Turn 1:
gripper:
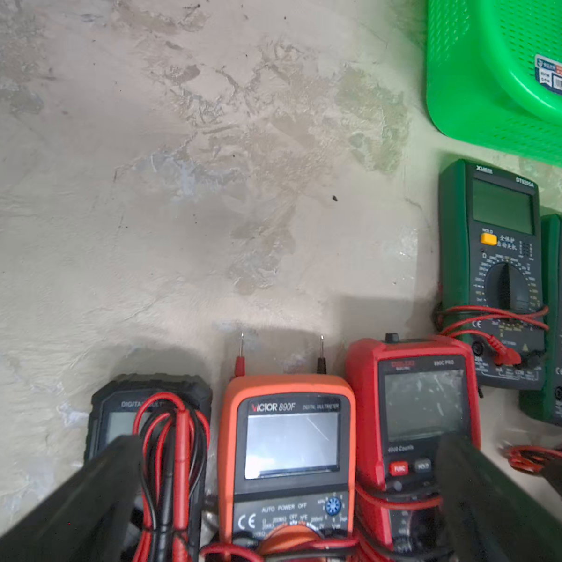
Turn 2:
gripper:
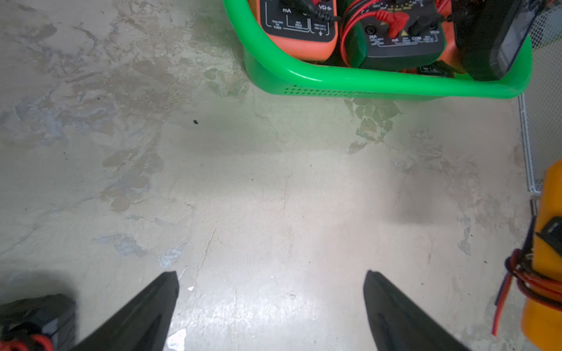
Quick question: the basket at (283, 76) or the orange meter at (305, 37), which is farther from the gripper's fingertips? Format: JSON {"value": "orange meter"}
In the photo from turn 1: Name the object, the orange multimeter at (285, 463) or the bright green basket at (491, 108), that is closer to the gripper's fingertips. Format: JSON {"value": "orange multimeter"}
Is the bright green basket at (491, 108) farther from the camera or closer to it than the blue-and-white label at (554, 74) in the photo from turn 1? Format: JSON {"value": "closer"}
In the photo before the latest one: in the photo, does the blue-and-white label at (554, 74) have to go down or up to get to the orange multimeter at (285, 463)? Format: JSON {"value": "down"}
